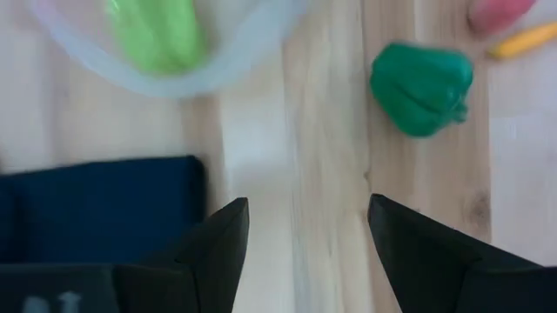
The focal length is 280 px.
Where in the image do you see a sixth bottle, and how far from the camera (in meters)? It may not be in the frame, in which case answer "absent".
absent
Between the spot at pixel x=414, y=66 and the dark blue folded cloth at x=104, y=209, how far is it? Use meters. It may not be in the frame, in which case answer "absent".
0.206m.
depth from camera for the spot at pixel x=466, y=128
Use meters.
0.179m.
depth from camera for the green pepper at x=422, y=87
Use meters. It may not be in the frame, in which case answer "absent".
0.143m.
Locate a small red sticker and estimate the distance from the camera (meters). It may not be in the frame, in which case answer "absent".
absent
